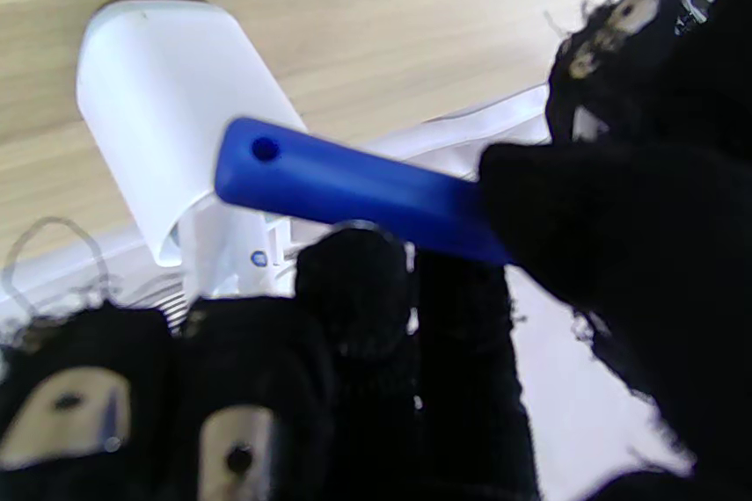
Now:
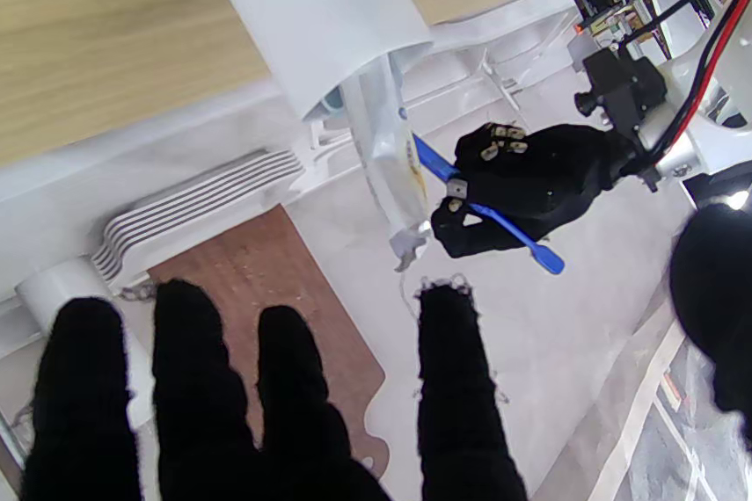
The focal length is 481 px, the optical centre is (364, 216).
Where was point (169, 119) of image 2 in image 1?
[100, 243]
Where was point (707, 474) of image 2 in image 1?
out of view
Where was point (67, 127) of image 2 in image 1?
out of view
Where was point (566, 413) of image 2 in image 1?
out of view
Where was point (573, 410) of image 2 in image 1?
out of view
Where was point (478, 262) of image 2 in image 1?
hidden
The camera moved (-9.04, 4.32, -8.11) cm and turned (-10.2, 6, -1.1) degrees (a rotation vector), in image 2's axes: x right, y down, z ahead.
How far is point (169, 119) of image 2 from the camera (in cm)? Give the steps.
Same point in image 1: (100, 243)
Lens distortion: small
With the camera's turn undone = (100, 243) rotated by (10.2, -6, 1.1) degrees = (28, 150)
Disparity in x = 28 − 169 = -141 px
Pixels from centre = 28 − 364 = -336 px
Depth = (focal length × move right − pixels from centre × move ahead) / disparity = (481 × (-9.04) − (-336) × (-8.11)) / (-141) = (-4348.24 − 2724.96) / (-141) = -7073.2 / (-141) = 50.2 cm
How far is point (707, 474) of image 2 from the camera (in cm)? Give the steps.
Same point in image 1: out of view, so can't triangulate
Depth by eye ≈ 80.4 cm
